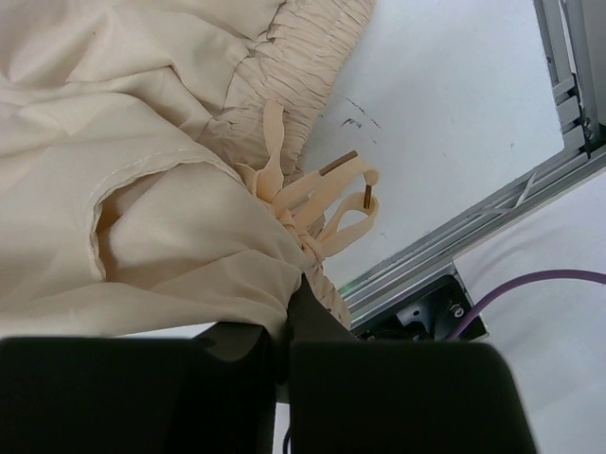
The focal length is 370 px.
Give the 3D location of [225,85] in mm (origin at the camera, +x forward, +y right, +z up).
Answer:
(204, -43, 81)

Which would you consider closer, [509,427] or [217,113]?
[509,427]

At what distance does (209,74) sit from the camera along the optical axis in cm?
19.8

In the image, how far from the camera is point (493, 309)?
1.274 feet

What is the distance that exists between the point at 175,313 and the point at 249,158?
0.401 ft

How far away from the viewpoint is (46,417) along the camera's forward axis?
0.096 feet

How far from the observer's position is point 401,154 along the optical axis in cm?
28.5

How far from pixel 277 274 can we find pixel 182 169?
0.171ft

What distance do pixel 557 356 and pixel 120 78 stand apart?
539mm

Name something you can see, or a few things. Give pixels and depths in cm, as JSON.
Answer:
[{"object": "gathered waistband", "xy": [303, 57], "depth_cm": 20.8}, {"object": "metal rail", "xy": [454, 236], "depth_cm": 33.8}]

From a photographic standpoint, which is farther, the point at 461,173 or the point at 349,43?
the point at 461,173

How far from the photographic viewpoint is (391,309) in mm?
365

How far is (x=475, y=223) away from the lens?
0.336m

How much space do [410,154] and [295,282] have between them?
0.660ft

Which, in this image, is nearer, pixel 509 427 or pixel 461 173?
pixel 509 427

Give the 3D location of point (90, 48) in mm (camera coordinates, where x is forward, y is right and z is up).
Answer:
(185, -107, 93)

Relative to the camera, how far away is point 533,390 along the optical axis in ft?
1.578

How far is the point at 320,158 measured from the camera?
27.4cm
